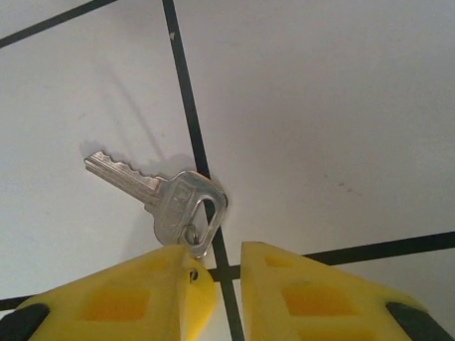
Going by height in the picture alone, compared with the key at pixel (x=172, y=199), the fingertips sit lower.
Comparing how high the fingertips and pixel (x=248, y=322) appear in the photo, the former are higher.
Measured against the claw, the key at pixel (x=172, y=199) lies left.
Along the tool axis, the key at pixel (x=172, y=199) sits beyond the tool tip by 3.2 cm.
